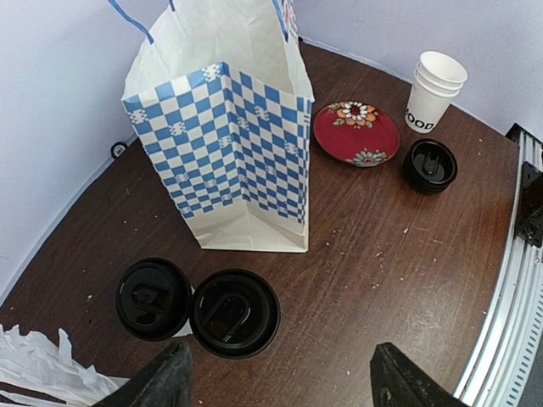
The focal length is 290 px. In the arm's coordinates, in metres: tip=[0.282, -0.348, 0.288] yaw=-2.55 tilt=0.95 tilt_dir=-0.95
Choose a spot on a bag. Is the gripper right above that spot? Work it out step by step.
Bag: pixel (217, 99)
Spot straight below the gripper: (289, 360)
Gap right in the image ≈ -0.050 m
Gap up in the image ≈ 0.171 m
Image right, in the arm's axes = (cos(yaw), sin(yaw)) = (cos(-2.55), sin(-2.55)) = (-0.830, -0.558)
Image up, in the arm's axes = (-sin(yaw), cos(yaw)) = (0.558, -0.830)
Move = gap right · image right + gap up · image up = -0.050 · (-0.830, -0.558) + 0.171 · (0.558, -0.830) = (0.137, -0.114) m
Goal = tip + move = (0.282, -0.348) + (0.137, -0.114) = (0.419, -0.462) m
Distance to move = √(0.137² + (-0.114)²) = 0.178 m
Lined up (within 0.02 m)? 0.178 ≥ 0.02, so no
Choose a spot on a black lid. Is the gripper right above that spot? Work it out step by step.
Black lid: pixel (430, 167)
Spot straight below the gripper: (289, 360)
Gap right in the image ≈ 0.235 m
Gap up in the image ≈ 0.275 m
Image right, in the arm's axes = (cos(yaw), sin(yaw)) = (cos(-2.55), sin(-2.55)) = (-0.830, -0.558)
Image up, in the arm's axes = (-sin(yaw), cos(yaw)) = (0.558, -0.830)
Move = gap right · image right + gap up · image up = 0.235 · (-0.830, -0.558) + 0.275 · (0.558, -0.830) = (-0.042, -0.359) m
Goal = tip + move = (0.282, -0.348) + (-0.042, -0.359) = (0.240, -0.707) m
Distance to move = √((-0.042)² + (-0.359)²) = 0.361 m
Lined up (within 0.02 m)? 0.361 ≥ 0.02, so no
